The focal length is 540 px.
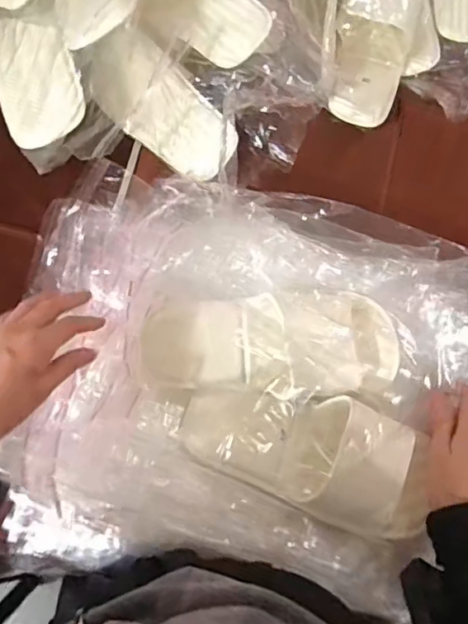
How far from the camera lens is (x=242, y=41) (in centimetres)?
53.8

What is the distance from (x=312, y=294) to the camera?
1.720ft

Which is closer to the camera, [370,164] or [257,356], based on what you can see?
[257,356]

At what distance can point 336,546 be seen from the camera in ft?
1.612

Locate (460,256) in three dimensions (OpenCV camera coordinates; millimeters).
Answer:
(232, -57, 537)

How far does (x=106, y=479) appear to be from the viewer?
0.511m

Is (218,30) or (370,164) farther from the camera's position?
(370,164)

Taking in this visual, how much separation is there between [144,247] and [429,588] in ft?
1.313

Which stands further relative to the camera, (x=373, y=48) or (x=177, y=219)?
(x=373, y=48)

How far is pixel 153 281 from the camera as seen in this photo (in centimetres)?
56.7

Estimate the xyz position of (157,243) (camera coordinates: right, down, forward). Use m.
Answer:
(-0.078, -0.071, 0.558)

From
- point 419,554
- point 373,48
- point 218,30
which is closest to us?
point 419,554

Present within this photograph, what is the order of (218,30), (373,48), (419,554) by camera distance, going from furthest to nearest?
1. (373,48)
2. (218,30)
3. (419,554)

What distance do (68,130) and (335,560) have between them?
484 millimetres

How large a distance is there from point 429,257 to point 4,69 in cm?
52.4

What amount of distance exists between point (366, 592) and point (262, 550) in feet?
0.320

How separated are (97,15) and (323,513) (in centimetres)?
50.7

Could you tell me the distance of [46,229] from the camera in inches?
22.06

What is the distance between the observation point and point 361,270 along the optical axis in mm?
548

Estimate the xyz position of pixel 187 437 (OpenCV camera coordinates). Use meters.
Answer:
(-0.042, 0.114, 0.527)

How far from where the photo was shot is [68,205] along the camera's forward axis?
55.3cm

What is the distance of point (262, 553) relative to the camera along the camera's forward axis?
0.500 m

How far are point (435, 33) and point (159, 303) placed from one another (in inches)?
19.21
